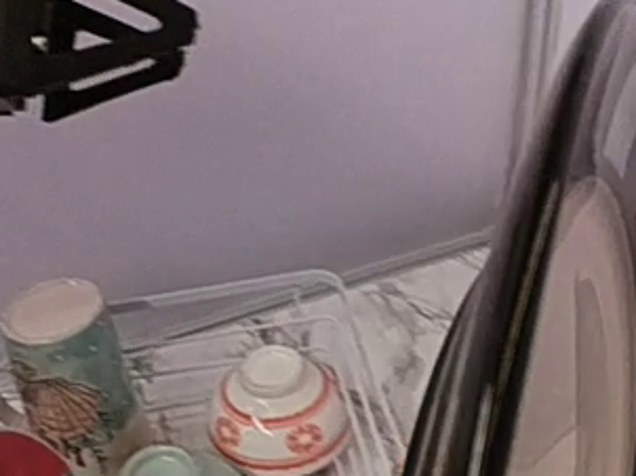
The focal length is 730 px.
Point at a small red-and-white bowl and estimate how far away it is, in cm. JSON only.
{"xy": [279, 409], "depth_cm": 50.4}
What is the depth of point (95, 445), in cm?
46.9
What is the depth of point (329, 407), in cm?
52.3
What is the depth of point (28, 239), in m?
0.620
